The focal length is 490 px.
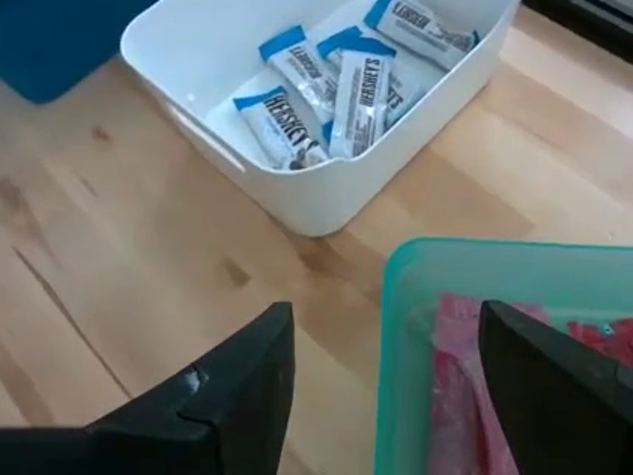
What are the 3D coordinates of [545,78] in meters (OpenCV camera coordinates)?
(0.149, -0.104, 0.309)

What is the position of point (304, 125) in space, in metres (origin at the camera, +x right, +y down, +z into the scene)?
(-0.007, -0.068, 0.299)

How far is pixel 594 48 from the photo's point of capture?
314mm

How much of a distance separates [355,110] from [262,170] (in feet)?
0.329

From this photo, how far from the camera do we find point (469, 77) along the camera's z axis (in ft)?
0.903

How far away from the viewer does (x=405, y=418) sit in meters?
0.226

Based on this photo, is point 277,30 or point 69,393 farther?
point 277,30

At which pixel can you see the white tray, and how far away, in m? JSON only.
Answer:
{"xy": [325, 203], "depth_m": 0.247}

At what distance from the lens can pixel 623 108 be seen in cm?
29.1

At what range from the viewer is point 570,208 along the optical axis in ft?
0.878

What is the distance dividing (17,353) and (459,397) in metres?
0.233

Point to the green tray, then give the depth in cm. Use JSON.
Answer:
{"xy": [582, 271], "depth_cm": 20.4}

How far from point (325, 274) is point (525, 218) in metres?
0.117

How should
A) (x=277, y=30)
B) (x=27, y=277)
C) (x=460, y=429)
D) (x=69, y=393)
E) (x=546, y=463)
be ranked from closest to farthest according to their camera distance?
(x=546, y=463), (x=460, y=429), (x=69, y=393), (x=27, y=277), (x=277, y=30)

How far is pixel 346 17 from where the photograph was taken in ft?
1.135

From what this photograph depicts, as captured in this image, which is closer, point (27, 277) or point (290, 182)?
point (290, 182)

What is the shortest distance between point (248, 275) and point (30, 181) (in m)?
0.163

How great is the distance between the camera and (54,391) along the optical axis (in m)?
0.262

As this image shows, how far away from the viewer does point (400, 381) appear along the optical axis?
0.234 m
